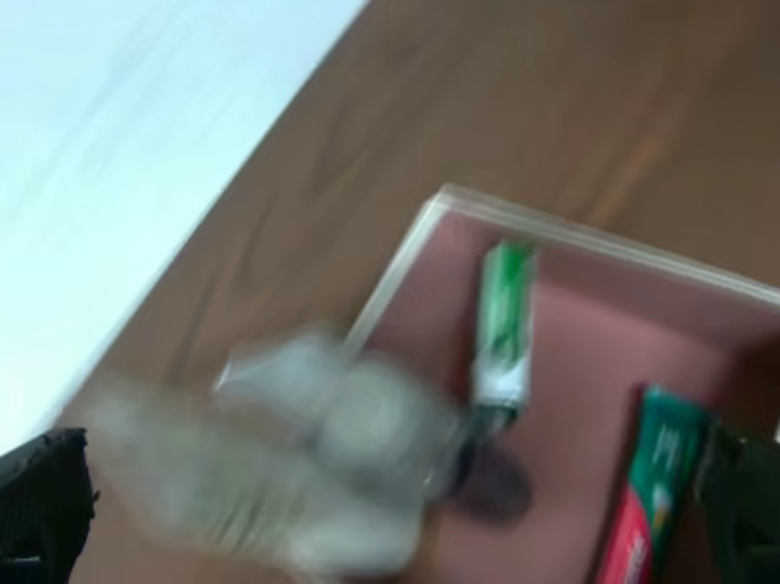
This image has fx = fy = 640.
Distance the end effector must still advance to draw level with the green tube near (504, 328), in millimeters? A rough figure will do. Use a full sentence.
Projected onto the approach axis, the distance from the fingertips to the green tube near (504, 328) comes to 200 millimeters.
How far must the arm move sideways so the gripper is aligned with the blurred grey-white crumpled packet near (320, 453), in millimeters? A rough figure will do. Use a full sentence.
The side-to-side move that centers the gripper on the blurred grey-white crumpled packet near (320, 453) is 24 millimeters to the left.
gripper to the container near (622, 251): go left or go right? Use a full sentence.
Relative to the end effector, the container near (622, 251) falls on the right.
Report the distance the red-green toothpaste carton near (649, 490) lies ahead of the fingertips along the gripper's heading. (Unit: millimeters) A rough figure will do. Use a full sentence.
Projected onto the approach axis, the distance from the fingertips to the red-green toothpaste carton near (649, 490) comes to 148 millimeters.
Does pointing the jaws straight at the red-green toothpaste carton near (649, 490) require an upward or a downward shift in the gripper camera image? Use a full sentence.
In the wrist camera image, pointing straight at the red-green toothpaste carton near (649, 490) requires the gripper to move down.
